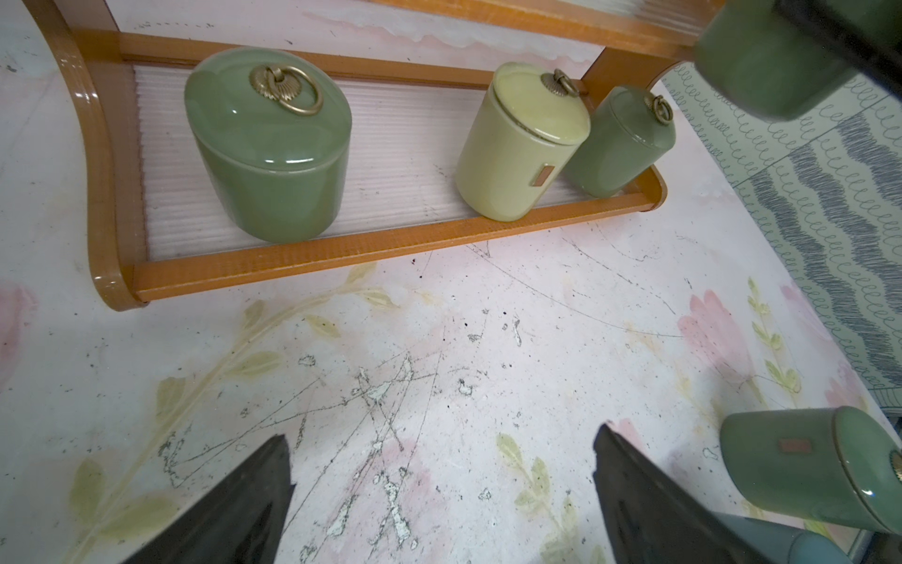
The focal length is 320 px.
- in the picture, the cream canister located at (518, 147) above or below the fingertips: Above
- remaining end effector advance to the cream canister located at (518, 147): 6.6 inches
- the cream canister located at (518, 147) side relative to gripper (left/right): Right
